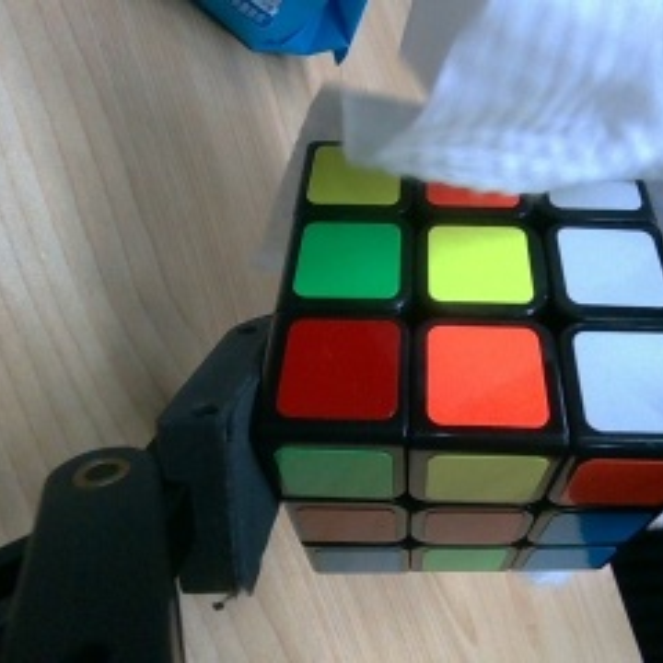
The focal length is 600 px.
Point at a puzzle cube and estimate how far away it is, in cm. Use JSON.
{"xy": [484, 374], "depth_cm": 6.7}
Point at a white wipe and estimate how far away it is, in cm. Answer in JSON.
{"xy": [592, 95], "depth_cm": 8.9}
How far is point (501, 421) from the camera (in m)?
0.06
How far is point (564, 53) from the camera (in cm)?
8.4
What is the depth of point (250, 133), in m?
0.21
